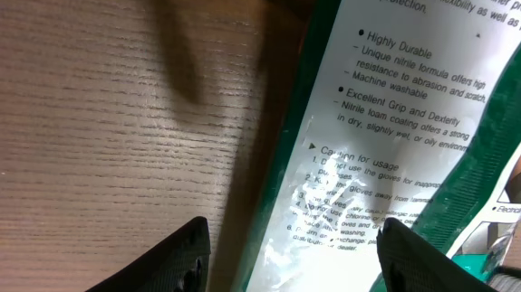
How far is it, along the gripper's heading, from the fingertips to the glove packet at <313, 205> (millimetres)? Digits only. 15
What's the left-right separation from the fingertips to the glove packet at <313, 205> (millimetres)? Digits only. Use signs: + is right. 9
